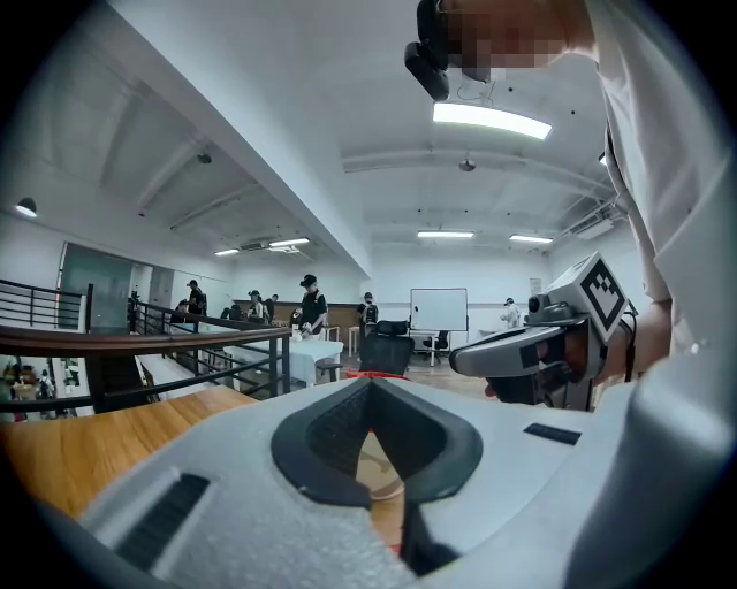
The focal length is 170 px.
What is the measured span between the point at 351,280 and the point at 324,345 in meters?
3.301

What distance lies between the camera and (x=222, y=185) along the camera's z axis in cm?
251.5

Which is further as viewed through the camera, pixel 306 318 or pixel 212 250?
pixel 212 250

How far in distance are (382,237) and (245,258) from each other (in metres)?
5.129

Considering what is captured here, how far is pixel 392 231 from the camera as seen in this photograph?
460.7cm

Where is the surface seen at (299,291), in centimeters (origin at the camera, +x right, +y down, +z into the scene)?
(-217.5, -1.6, 539.5)

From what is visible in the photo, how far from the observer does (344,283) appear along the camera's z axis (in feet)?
17.048

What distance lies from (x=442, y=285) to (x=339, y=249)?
10.853ft

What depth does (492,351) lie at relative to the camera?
0.125 meters

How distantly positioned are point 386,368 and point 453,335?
12.523ft

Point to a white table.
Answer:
[305, 344]

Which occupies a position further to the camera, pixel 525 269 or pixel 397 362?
pixel 525 269

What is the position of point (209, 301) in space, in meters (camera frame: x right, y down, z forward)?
(-5.526, 0.345, 4.838)

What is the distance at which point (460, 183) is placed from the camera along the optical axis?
106.54 inches

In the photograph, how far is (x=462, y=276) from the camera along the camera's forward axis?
4652 mm

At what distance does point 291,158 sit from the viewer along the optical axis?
1.227 metres

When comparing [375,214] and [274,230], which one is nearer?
[375,214]

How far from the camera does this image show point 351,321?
5.061 meters
